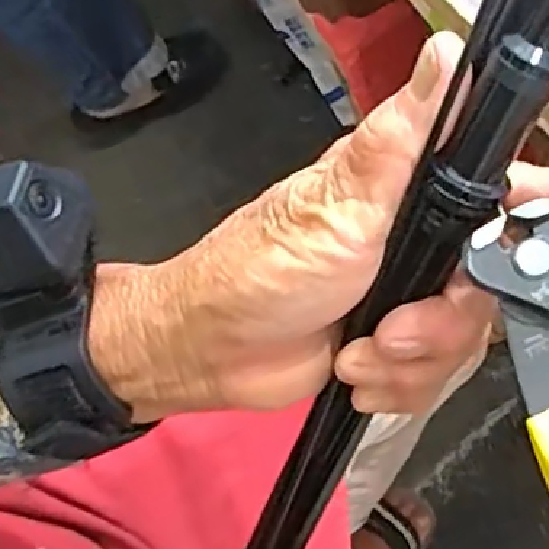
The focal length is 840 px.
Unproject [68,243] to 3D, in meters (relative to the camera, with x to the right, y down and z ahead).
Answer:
(-0.060, -0.009, 0.253)

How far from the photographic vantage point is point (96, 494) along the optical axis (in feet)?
1.45

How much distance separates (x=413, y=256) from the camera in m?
0.24

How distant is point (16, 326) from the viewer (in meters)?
0.28

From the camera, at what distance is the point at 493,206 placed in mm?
219

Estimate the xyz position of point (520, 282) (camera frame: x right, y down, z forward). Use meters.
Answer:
(0.065, 0.002, 0.216)

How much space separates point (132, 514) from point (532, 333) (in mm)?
290

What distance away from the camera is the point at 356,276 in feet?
0.77

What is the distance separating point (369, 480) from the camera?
2.010 feet

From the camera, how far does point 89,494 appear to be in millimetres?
441

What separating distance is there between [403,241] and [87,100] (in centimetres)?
98.2

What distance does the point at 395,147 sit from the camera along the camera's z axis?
0.715 ft

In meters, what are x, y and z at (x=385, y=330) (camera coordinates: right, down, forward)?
(0.033, 0.016, 0.244)

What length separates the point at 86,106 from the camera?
45.23 inches

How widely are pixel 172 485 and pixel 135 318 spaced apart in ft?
0.77

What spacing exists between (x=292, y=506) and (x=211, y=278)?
5.27 inches
